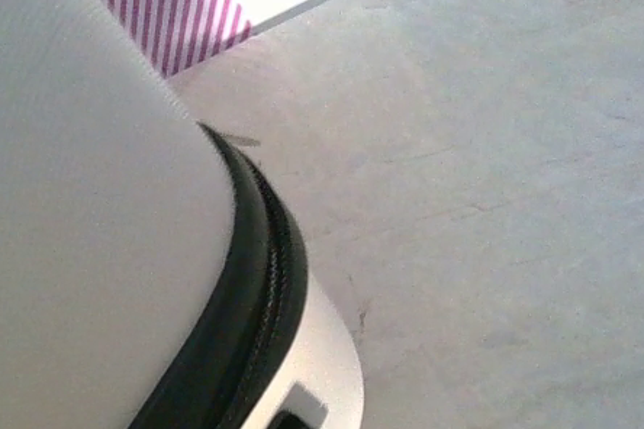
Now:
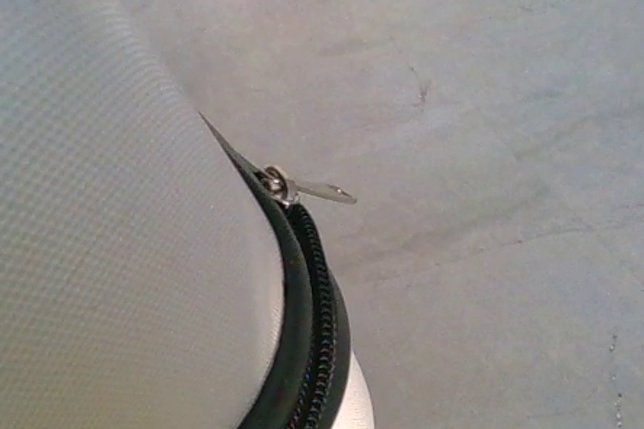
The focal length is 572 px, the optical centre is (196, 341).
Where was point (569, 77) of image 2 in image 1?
[533, 317]
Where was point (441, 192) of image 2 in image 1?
out of view
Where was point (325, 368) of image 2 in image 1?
moved
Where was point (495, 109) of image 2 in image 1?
[445, 353]
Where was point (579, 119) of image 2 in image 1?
[548, 386]
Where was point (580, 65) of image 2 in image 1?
[546, 301]
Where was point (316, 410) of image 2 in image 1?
moved
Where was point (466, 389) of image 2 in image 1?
out of view
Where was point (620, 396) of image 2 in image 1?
out of view
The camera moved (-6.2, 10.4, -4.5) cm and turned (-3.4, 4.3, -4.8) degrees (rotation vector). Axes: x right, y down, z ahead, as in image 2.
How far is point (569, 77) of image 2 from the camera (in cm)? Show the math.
In image 1: (533, 317)
Lens distortion: small
Corrected for the turn = (533, 317) rotated by (3.4, -4.3, 4.8) degrees = (481, 310)
Parallax in y = 310 - 77 = 233 px
Pixels from centre = 310 - 341 = -31 px
Depth = (focal length * move down - pixels from centre * move ahead) / parallax = (572 * 10.4 - (-31) * (-4.5)) / 233 = (5948.8 - 139.5) / 233 = 5809.3 / 233 = 24.9 cm
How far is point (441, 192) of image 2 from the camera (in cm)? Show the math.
In image 1: out of view, so can't triangulate
Estimated depth ≈ 24.7 cm
